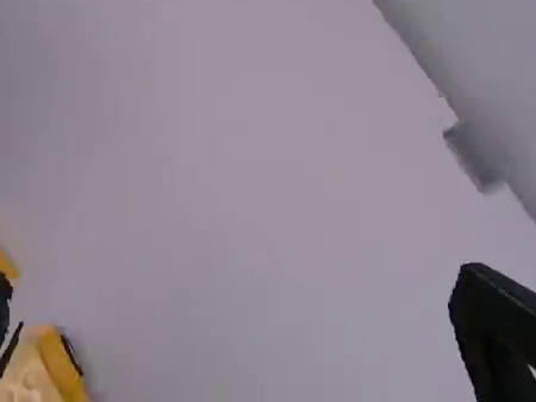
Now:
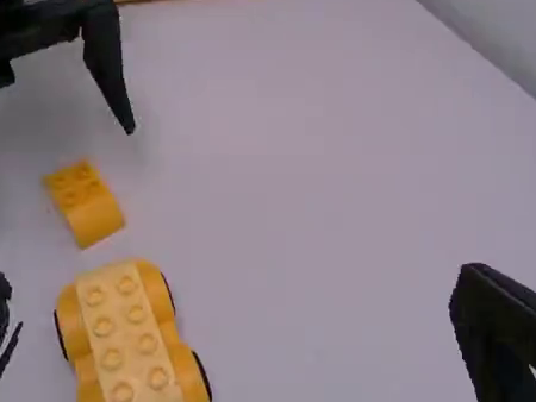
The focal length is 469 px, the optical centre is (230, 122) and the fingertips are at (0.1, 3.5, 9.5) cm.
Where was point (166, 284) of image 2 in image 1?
[66, 349]
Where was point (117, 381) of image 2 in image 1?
out of view
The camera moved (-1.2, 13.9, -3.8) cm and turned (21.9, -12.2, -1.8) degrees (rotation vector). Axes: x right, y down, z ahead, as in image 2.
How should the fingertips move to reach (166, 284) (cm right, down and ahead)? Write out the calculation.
Same point in image 1: (66, 349)
Lens distortion: small
With the camera's turn undone = (66, 349) rotated by (-21.9, 12.2, 1.8) degrees = (127, 605)
Shift in y = 605 - 284 = 321 px
Pixels from centre = 605 - 122 = 483 px
Depth = (focal length * move down - pixels from centre * move ahead) / shift = (469 * 13.9 - 483 * (-3.8)) / 321 = (6519.1 - (-1835.4)) / 321 = 8354.5 / 321 = 26.0 cm
Right of the camera = (x - centre x) * depth / focal length = (166 - 230) * 26.0 / 469 = -3.5 cm
Down from the camera = (y - centre y) * depth / focal length = (284 - 122) * 26.0 / 469 = 9.0 cm
Offset = (right, down, depth) - fingertips = (-3.5, 9.0, 26.0) - (0.1, 3.5, 9.5) = (-3.6, 5.5, 16.5) cm
Between the fingers? no
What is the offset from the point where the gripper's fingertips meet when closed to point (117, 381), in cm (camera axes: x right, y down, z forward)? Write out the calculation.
Same point in image 1: out of view, so can't triangulate
Depth ~ 20.3 cm
Right of the camera ~ -4.9 cm
Down from the camera ~ 11.4 cm
Offset = (right, down, depth) - fingertips = (-4.9, 11.4, 20.3) - (0.1, 3.5, 9.5) = (-5.0, 7.9, 10.8) cm
Between the fingers? no
